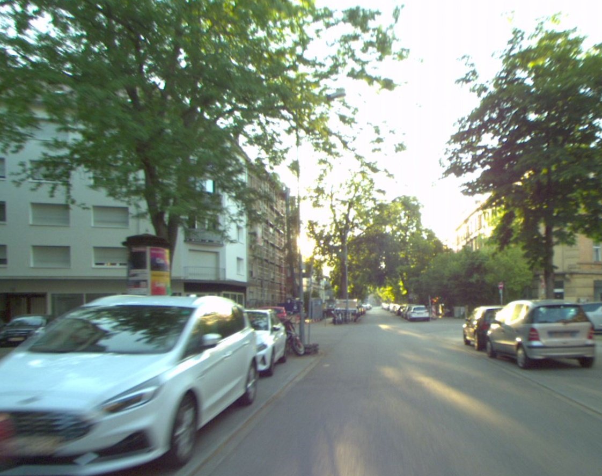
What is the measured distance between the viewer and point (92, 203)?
1395 inches

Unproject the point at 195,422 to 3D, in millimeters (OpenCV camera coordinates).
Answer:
(-1046, 1915, 5005)

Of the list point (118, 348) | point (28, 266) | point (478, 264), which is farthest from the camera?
point (478, 264)

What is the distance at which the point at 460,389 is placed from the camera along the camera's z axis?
8.68 metres

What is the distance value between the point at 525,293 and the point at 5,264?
143ft

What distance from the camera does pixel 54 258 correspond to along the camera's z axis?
34.8m

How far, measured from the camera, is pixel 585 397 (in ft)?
24.7

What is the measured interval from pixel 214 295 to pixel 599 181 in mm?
32842

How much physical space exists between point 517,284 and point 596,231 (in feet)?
90.8

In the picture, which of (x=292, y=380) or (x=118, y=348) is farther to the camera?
(x=292, y=380)

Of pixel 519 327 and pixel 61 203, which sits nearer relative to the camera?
pixel 519 327

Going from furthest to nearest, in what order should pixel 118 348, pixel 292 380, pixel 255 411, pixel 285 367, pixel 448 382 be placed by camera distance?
1. pixel 285 367
2. pixel 292 380
3. pixel 448 382
4. pixel 255 411
5. pixel 118 348

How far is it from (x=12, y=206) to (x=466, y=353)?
30.7 meters

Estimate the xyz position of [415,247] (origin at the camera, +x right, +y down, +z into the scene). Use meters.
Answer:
(15.15, 1.36, 62.30)

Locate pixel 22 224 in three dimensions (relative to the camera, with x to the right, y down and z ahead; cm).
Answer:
(-1720, -49, 3446)

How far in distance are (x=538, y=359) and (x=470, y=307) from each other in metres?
36.3

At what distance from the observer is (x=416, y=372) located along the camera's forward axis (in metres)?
11.0

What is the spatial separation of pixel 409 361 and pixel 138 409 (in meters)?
10.2

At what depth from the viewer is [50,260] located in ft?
114

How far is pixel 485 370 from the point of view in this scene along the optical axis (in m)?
11.2

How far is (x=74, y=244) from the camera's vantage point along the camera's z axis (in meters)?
34.9

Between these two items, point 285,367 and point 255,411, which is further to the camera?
point 285,367

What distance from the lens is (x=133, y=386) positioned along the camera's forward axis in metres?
4.44
